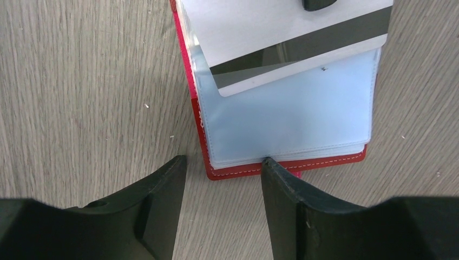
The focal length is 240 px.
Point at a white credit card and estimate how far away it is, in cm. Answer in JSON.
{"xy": [267, 40], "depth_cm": 10.9}
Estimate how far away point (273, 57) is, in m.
0.113
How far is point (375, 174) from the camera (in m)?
0.163
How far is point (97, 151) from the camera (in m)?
0.146
